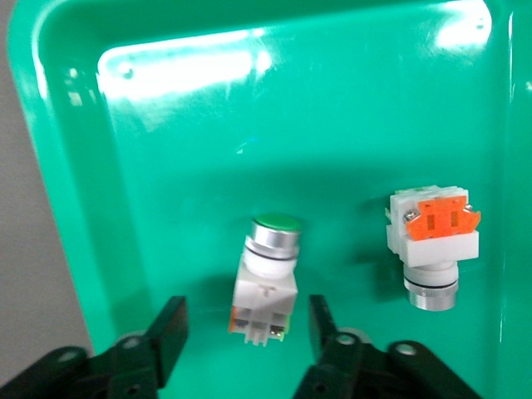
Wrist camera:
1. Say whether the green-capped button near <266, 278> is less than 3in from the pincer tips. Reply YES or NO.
YES
